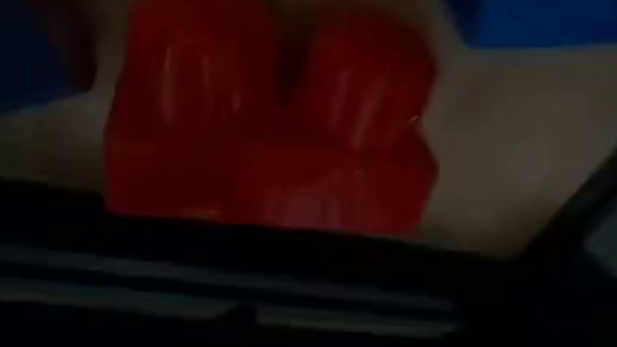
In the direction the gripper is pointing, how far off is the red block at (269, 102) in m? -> 0.010
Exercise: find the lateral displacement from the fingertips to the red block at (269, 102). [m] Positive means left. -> +0.025
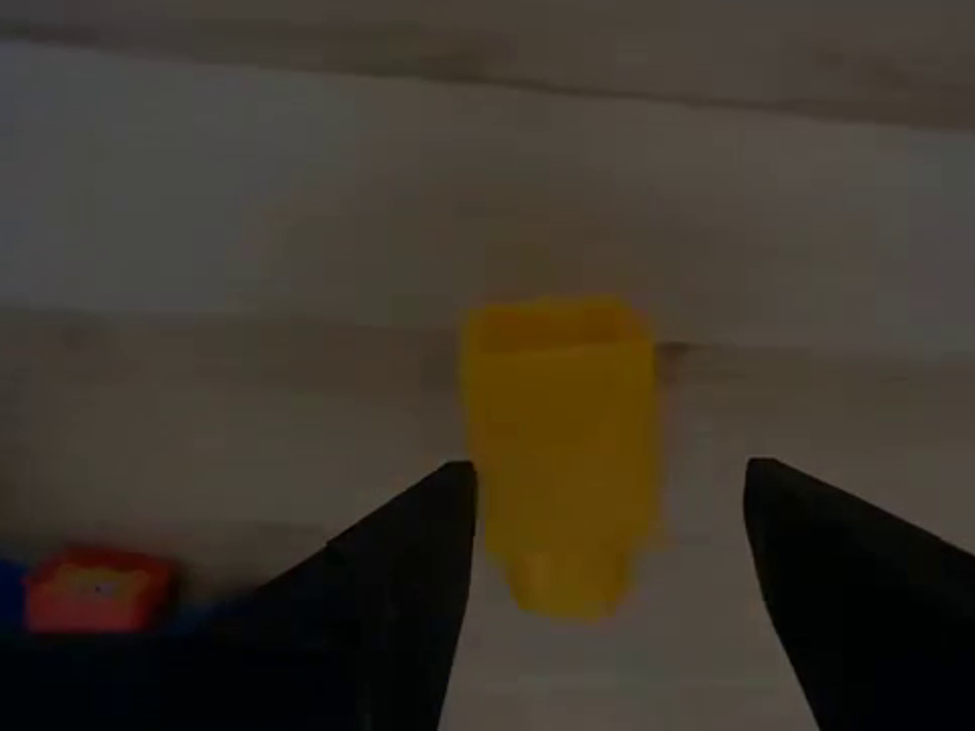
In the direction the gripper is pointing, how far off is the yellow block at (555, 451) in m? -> 0.006
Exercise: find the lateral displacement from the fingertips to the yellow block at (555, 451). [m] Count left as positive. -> +0.010
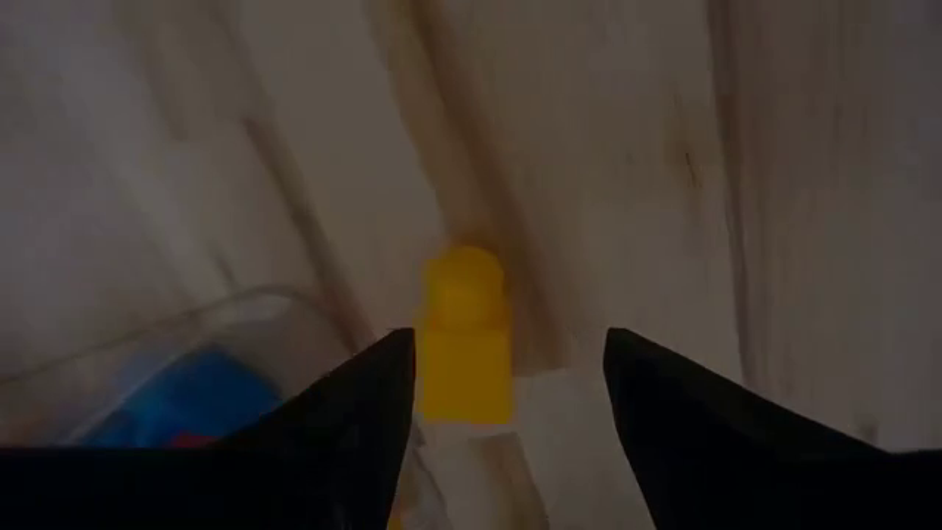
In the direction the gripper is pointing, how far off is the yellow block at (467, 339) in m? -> 0.041
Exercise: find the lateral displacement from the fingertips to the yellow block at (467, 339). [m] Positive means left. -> +0.013
